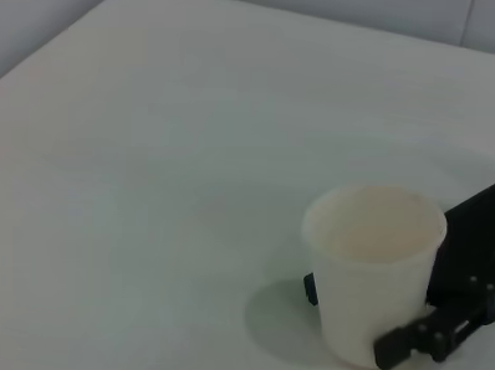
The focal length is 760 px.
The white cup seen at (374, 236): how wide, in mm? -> 60 millimetres
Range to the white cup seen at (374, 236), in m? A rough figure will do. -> 0.41 metres
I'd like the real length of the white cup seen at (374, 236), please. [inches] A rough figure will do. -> 4 inches
